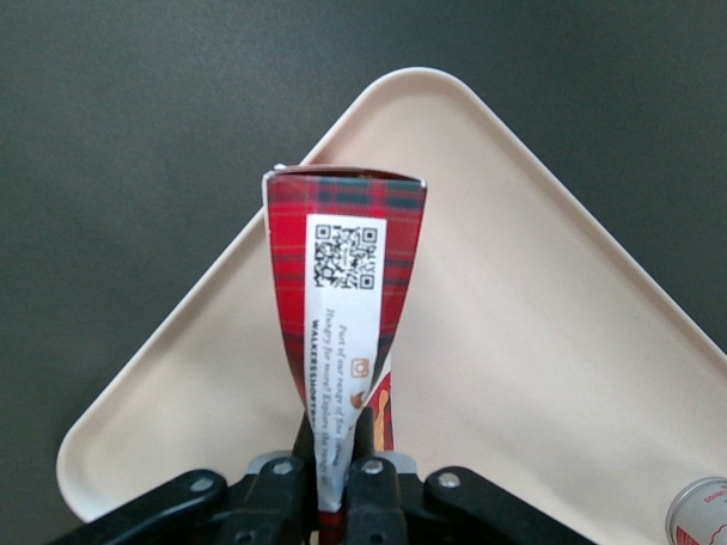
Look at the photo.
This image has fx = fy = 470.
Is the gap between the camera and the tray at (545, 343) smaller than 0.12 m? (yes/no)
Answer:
No
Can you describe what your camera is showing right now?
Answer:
My gripper is holding a red tartan box with a white printed panel above a pale tray on a dark surface, and part of a can is visible in the lower right corner.
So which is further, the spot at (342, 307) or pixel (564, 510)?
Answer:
Pixel (564, 510)
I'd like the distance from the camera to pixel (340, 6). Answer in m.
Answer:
Approx. 0.205 m
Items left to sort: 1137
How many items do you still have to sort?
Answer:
I still have 1137 items to sort.
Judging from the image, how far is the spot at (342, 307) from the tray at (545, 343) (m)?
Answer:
Approx. 0.160 m
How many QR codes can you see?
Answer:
Just one.
